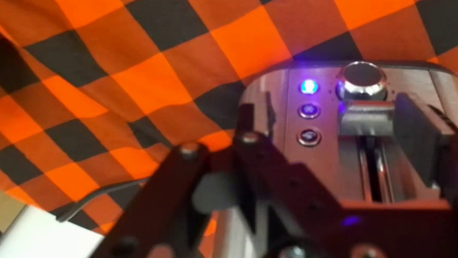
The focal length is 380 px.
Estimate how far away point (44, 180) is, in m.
0.372
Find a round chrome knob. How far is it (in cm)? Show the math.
Position in the image: (363, 80)
Edges: (337, 80), (386, 80)
Size in the image = 386 − 337 = 49 px
True size ≈ 2.4 cm
Distance from the camera = focal length × true size ÷ size in the image = 380 × 2.4 ÷ 49 = 18.6 cm
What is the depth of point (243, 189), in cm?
11.7
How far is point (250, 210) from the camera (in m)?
0.120
